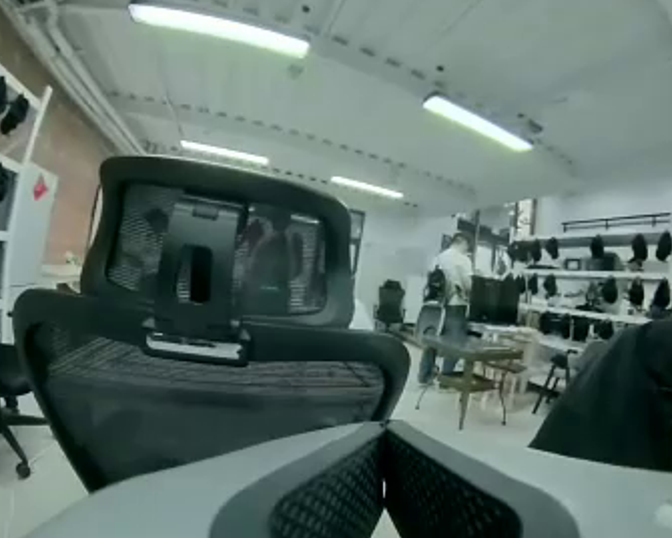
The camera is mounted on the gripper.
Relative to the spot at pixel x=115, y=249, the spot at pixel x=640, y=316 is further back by 5.4 ft.
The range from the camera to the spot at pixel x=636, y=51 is 4.0 ft.
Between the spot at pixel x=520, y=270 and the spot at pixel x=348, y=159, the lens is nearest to the spot at pixel x=520, y=270.
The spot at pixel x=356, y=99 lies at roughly 9.9 ft from the camera.
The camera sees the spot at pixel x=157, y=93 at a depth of 11.0 ft.
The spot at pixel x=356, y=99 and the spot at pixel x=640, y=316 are 11.9 ft apart.
